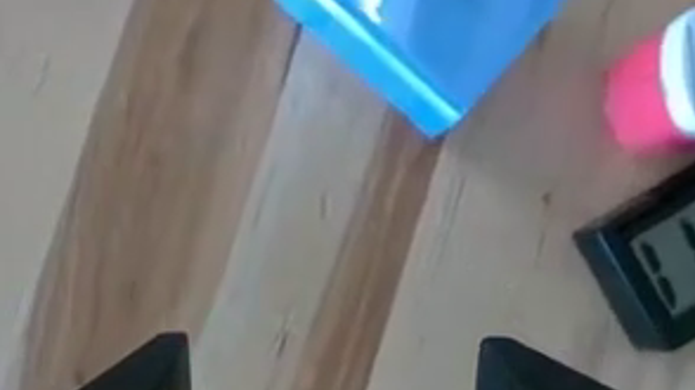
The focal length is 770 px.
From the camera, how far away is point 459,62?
18.0 cm

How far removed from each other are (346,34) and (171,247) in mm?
68

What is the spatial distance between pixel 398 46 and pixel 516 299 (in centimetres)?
7.4

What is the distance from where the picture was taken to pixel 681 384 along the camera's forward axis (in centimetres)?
20.8

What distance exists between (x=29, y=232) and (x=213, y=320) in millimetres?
52

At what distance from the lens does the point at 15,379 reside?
7.23 inches

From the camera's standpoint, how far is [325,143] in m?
0.201

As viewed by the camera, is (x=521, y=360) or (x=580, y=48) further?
(x=580, y=48)

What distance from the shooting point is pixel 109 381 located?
86 mm

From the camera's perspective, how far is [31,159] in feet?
0.624

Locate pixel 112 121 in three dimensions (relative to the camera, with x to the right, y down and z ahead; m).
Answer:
(-0.061, -0.019, 0.194)

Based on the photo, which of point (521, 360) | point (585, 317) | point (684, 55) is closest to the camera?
point (521, 360)

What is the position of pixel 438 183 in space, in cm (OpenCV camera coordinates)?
(2.3, -0.3, 20.4)

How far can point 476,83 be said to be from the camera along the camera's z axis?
0.180 m

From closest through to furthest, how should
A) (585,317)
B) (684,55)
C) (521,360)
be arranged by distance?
(521,360)
(684,55)
(585,317)

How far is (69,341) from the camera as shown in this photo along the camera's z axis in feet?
0.613

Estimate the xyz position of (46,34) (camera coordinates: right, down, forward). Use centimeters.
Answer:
(-7.8, -4.2, 19.4)

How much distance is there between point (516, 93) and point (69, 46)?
0.385 ft

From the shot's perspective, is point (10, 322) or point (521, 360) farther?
point (10, 322)

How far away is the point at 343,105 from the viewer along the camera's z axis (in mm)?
203

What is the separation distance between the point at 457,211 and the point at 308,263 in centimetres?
4.1

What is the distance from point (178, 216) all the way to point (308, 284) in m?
0.038
